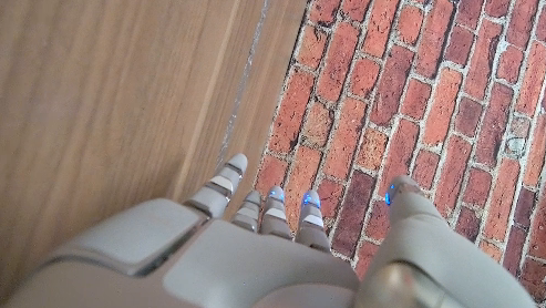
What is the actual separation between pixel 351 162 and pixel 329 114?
0.376 ft

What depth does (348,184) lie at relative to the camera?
547mm

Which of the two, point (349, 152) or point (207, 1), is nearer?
point (207, 1)

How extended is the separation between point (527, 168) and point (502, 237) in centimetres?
17.2

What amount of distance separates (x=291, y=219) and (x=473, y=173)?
445 millimetres

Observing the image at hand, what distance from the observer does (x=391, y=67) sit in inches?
22.52

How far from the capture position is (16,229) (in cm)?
10.9

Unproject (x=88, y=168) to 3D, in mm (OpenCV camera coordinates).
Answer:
(-90, 8, 135)

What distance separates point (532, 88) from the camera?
21.62 inches

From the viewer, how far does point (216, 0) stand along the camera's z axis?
0.211 metres

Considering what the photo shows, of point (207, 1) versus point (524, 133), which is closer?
point (207, 1)

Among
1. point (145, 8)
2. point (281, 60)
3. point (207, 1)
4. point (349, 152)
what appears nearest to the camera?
point (145, 8)

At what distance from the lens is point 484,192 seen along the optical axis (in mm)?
523

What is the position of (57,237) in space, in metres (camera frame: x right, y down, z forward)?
(-0.101, 0.037, 0.127)

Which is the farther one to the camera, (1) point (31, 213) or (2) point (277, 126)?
(2) point (277, 126)

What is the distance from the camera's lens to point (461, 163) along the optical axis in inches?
21.02

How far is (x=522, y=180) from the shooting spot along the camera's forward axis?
529 mm

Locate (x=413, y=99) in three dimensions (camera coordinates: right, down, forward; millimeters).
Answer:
(336, -120, 559)

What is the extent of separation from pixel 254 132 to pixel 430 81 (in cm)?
44.3

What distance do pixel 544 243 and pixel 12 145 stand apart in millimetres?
871

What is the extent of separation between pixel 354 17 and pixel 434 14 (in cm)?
19.7

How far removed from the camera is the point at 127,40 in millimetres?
139

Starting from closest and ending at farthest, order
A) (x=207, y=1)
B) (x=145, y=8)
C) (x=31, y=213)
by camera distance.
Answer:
1. (x=31, y=213)
2. (x=145, y=8)
3. (x=207, y=1)
